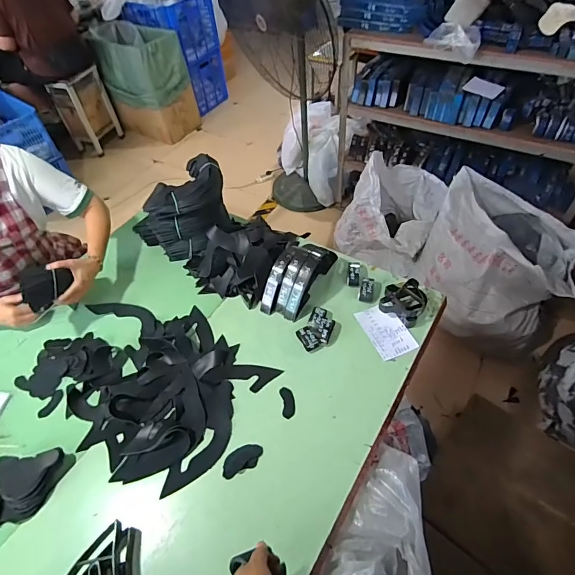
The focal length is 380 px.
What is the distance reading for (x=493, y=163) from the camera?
1.73 meters

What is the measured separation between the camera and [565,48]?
48.63 inches

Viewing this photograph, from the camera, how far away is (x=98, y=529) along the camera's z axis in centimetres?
74.0

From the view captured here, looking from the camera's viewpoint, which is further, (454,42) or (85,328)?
(454,42)

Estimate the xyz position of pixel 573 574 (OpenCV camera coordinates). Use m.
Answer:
(0.835, 0.839, 1.121)

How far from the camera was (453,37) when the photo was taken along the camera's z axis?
132.0cm

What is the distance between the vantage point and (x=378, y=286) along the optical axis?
3.580ft

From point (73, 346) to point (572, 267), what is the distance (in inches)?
71.22

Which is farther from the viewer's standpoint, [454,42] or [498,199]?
[498,199]

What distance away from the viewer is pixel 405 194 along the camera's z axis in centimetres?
186.9

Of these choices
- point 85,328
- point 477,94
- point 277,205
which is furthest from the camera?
point 277,205

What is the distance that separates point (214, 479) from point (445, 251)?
50.76 inches

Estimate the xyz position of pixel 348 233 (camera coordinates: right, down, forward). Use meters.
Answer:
(0.289, -0.256, 1.815)

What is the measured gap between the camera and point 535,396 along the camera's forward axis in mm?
1541

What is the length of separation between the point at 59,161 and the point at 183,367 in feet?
7.20

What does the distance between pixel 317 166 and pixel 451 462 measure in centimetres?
166.7

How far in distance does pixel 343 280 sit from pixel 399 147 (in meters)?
1.13

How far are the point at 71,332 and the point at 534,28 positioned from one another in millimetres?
1695

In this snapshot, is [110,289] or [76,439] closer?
[76,439]

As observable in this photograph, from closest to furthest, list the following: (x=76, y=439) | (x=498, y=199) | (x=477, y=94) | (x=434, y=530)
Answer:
(x=76, y=439) < (x=434, y=530) < (x=477, y=94) < (x=498, y=199)

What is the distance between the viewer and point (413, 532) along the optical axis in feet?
2.48

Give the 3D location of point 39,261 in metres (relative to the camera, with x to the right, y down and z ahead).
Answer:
(-0.758, -0.079, 1.172)

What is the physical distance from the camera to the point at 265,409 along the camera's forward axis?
876 millimetres
